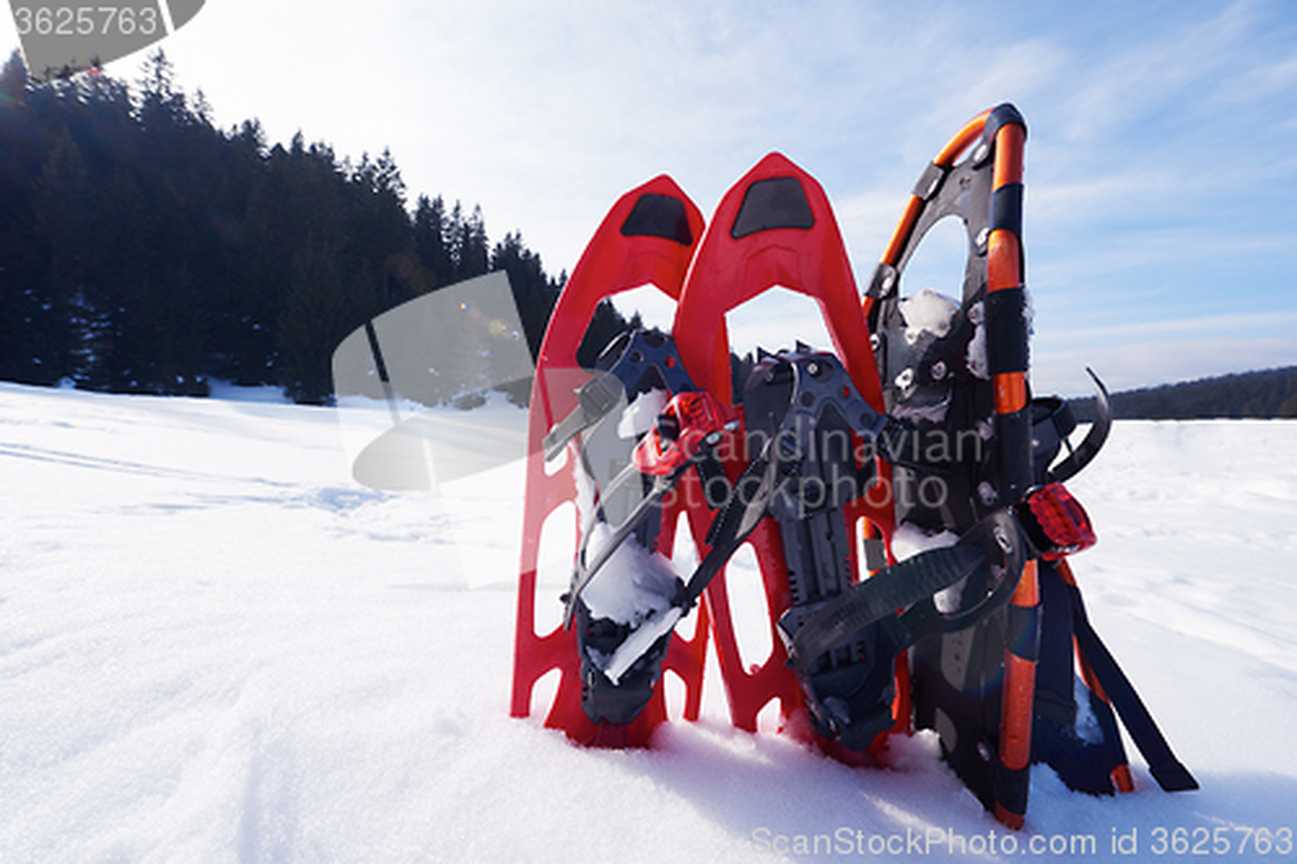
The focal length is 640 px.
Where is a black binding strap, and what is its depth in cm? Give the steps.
Pixel: (1129, 704)
Opposite edges: (1070, 587), (1181, 790)
Size in pixels = √((1181 − 1070)² + (790 − 587)²) = 231 px
Real size ≈ 22.0 cm
Depth = focal length × real size ÷ size in pixels = 640 × 22.0 ÷ 231 = 61.0 cm
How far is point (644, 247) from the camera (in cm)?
76.4
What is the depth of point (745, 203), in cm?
69.8
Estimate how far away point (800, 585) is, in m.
0.653
